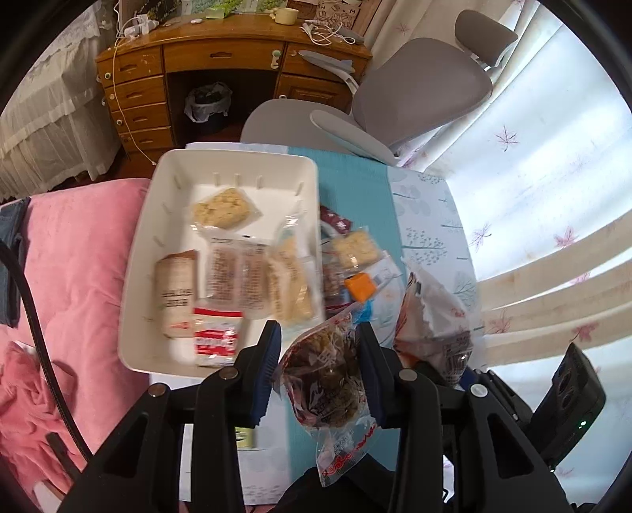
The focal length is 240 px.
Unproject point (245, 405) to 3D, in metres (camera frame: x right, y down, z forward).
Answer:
(-0.021, 0.042, 0.063)

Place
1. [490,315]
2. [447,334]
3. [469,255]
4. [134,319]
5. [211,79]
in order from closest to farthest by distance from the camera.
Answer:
[447,334] < [134,319] < [490,315] < [469,255] < [211,79]

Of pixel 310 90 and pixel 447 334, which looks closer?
pixel 447 334

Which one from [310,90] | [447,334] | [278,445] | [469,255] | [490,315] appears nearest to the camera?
[447,334]

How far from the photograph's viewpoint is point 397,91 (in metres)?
0.58

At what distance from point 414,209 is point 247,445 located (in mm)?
548

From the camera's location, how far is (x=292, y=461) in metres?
0.28

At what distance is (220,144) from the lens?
1.398 ft

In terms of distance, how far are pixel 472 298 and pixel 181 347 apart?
1.913 ft

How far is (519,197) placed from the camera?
0.38 meters

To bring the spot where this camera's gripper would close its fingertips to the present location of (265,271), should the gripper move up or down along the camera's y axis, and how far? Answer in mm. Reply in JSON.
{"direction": "up", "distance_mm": 30}

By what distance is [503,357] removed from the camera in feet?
1.28

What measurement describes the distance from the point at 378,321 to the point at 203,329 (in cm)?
27.4

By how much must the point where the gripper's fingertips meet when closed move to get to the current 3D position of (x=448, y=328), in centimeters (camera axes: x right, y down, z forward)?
(9.0, 0.5, 1.1)

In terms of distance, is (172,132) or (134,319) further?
(172,132)

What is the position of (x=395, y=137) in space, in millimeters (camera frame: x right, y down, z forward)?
(221, -356, 567)

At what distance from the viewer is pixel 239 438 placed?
10.42 inches

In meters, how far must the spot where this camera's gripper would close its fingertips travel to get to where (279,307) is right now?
0.18

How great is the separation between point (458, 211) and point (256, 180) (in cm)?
50.7

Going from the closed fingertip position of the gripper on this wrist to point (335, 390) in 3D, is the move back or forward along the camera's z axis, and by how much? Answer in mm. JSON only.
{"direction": "back", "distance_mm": 42}

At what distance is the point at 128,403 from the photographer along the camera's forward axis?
0.35 metres

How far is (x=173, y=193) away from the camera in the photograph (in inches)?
13.87

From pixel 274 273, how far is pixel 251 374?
0.25 meters

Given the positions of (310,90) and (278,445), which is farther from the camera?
(310,90)

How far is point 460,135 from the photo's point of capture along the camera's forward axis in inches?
17.43

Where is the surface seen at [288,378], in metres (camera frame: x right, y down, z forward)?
(-0.011, 0.044, 0.089)
